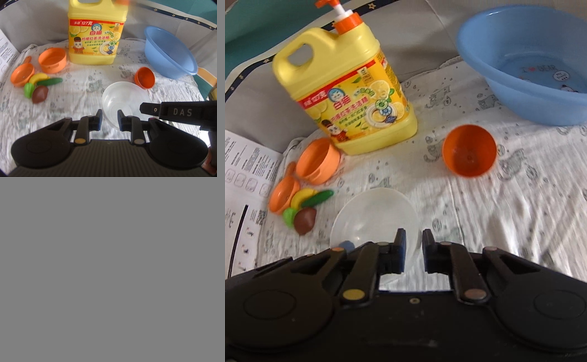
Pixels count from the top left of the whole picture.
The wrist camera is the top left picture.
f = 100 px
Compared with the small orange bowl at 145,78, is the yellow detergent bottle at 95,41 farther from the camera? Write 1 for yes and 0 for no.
0
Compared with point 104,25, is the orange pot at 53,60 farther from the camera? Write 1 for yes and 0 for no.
1
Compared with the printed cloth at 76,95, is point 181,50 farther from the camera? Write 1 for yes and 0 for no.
1
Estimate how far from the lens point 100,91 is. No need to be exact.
26 cm
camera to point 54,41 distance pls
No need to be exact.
36 cm
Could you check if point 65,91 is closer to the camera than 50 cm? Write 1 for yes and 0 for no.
1
